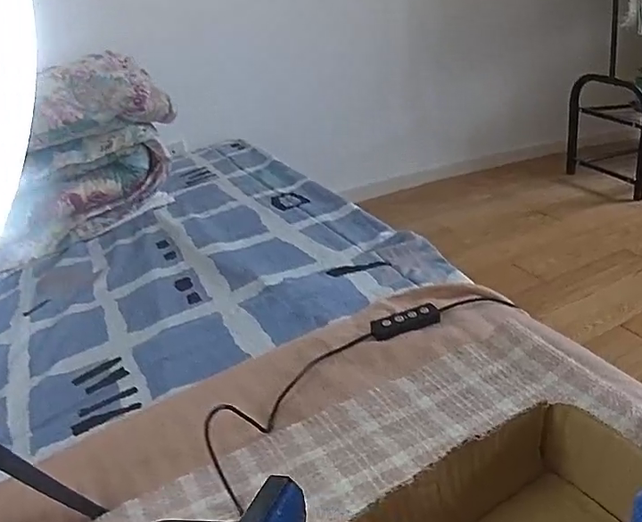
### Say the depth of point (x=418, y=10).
63.4 in.

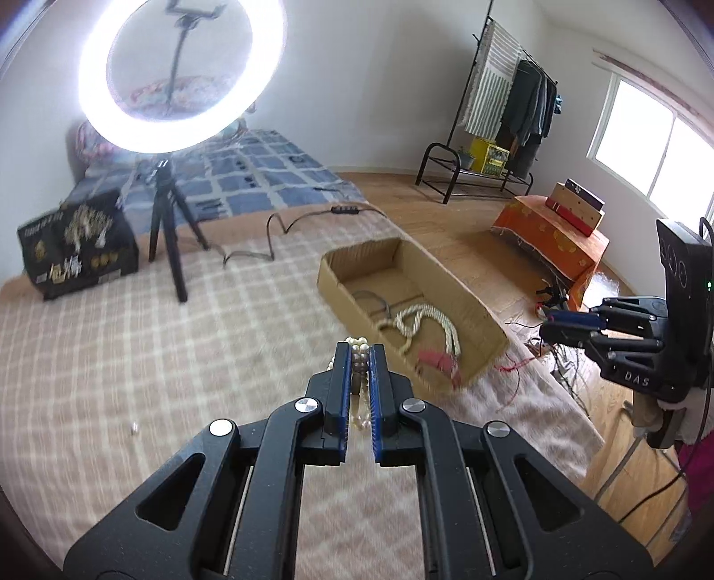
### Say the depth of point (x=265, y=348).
12.9 in.

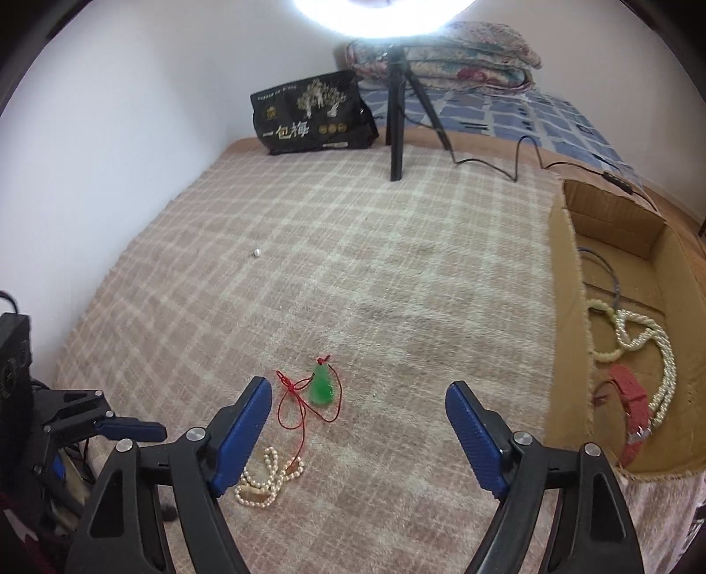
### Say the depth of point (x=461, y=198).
11.4 in.

